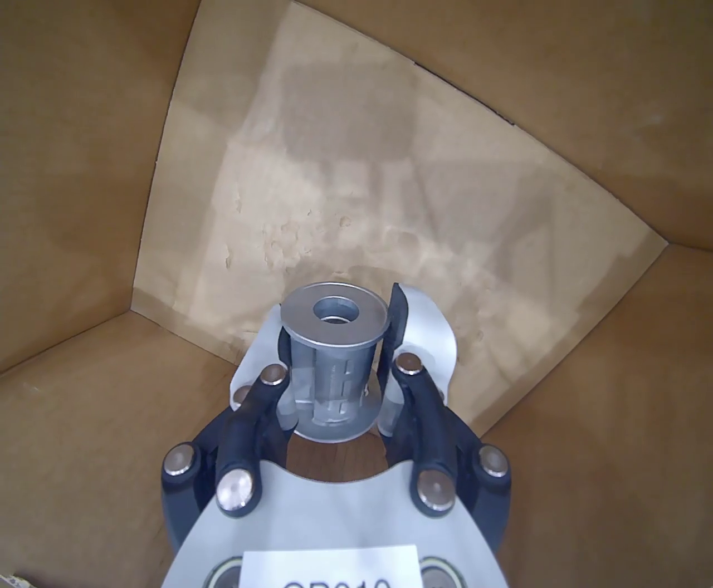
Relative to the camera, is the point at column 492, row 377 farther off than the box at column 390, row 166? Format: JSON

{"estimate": true}

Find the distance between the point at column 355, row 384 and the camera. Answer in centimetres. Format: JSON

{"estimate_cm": 11.0}

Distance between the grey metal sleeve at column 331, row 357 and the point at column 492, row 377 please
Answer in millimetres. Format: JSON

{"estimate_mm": 131}

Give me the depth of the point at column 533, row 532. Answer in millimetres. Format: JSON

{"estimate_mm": 114}

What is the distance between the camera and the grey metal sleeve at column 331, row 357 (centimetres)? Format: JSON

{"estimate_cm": 10.1}

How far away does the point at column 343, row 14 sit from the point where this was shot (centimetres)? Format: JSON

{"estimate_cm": 11.7}

